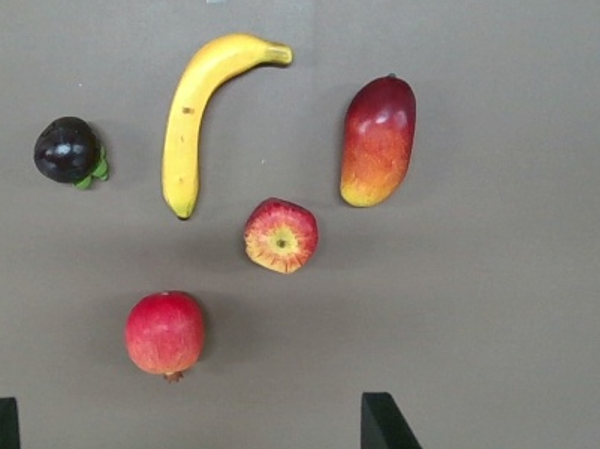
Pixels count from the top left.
Query: If a vertical line is drawn on the image halfway between the apple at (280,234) and the red round fruit at (163,324), is the red round fruit at (163,324) to its left or right?
Result: Left
Query: To centre the red round fruit at (163,324) in the frame, would a left or right pan of the camera help?
Result: Left
Query: If this photo were flipped upside down, would the apple appear above the banana?
Result: Yes
Query: In a left-right flipped copy of this image, is the gripper to the left or right of the apple?
Result: Right
